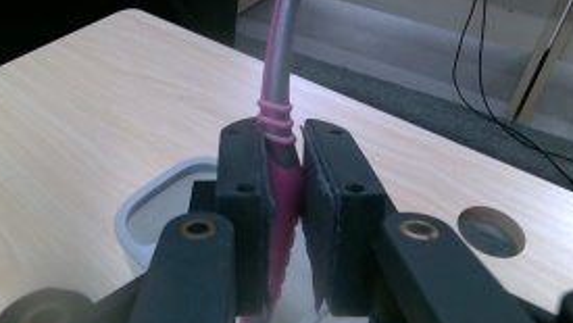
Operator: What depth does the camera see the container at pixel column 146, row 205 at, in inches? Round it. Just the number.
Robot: 10
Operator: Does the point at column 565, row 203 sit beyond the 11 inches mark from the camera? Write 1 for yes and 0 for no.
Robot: 1
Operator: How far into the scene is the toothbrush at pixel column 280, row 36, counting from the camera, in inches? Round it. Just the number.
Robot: 4
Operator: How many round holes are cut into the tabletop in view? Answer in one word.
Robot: One
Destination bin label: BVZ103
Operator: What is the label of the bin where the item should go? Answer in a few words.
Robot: BVZ103
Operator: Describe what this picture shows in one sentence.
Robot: A dark robot gripper holds a pink and grey handled object, which looks like a toothbrush, above a light wooden table with a pale, rounded-edged item behind it.
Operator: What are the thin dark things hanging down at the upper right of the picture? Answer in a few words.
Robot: Black cables
